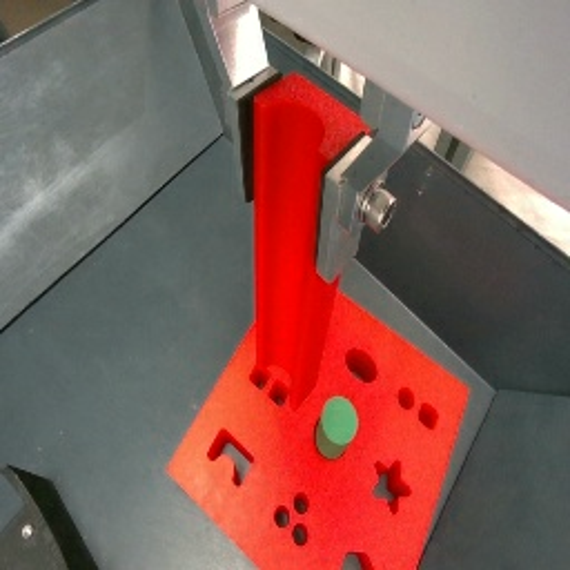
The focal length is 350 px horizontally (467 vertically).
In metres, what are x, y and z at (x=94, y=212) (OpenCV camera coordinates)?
(-0.260, -0.077, 0.488)

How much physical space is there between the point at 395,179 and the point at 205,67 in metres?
0.34

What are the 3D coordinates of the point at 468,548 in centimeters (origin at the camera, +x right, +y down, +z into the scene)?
(18.3, 19.1, 33.1)

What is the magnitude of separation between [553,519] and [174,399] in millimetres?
386

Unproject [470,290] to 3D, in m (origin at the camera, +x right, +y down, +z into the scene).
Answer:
(0.221, 0.005, 0.397)

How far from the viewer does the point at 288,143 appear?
0.454ft

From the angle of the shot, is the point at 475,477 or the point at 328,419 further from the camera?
the point at 475,477

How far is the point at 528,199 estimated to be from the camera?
123.9 cm

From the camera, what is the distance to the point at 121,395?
41.5 cm

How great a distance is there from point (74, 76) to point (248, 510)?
1.555 feet

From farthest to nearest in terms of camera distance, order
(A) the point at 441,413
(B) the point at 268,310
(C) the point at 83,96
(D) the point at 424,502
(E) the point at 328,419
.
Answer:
(C) the point at 83,96
(A) the point at 441,413
(D) the point at 424,502
(E) the point at 328,419
(B) the point at 268,310

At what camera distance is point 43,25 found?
1.491 feet

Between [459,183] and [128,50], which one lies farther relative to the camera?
[128,50]

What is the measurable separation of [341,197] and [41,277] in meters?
0.48

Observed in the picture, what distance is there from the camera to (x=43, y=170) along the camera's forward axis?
1.495ft

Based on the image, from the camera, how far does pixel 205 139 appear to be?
1.874 ft

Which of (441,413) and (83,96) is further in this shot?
(83,96)

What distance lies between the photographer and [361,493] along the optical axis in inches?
13.10

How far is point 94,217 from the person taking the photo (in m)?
0.49

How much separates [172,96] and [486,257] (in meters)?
0.47

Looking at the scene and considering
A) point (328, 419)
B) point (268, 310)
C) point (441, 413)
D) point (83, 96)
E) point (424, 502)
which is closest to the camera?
point (268, 310)

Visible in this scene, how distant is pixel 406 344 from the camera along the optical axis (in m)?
0.39

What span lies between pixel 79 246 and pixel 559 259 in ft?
1.84
